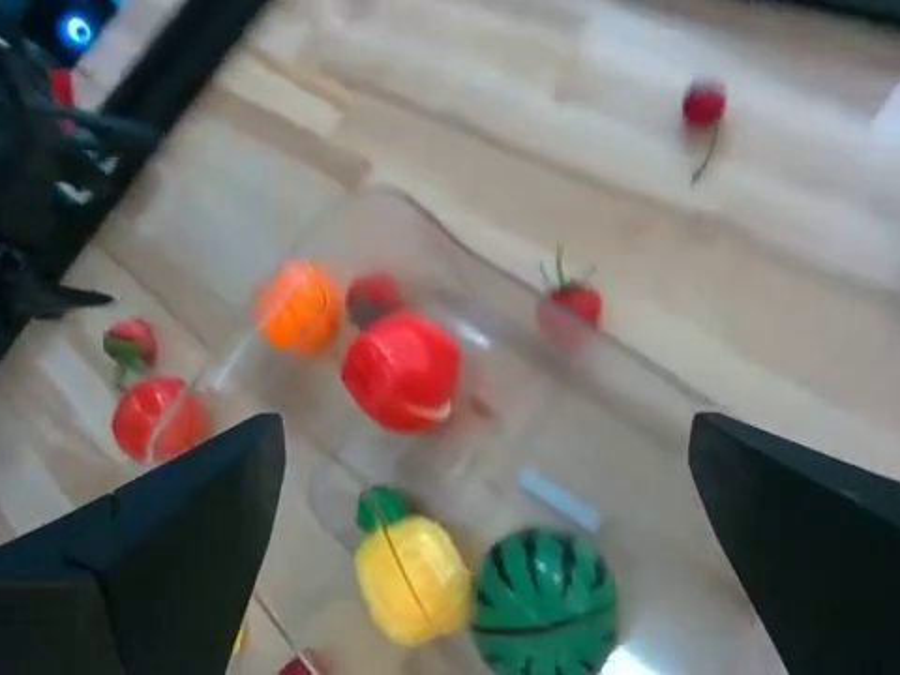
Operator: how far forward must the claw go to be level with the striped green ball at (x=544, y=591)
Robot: 9.3 cm
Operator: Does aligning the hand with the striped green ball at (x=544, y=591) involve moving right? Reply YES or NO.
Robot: YES
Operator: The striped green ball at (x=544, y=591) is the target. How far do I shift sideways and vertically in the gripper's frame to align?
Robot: right by 2.8 cm, down by 12.2 cm
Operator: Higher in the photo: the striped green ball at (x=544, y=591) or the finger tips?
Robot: the finger tips
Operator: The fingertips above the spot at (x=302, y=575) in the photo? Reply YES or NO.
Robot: YES
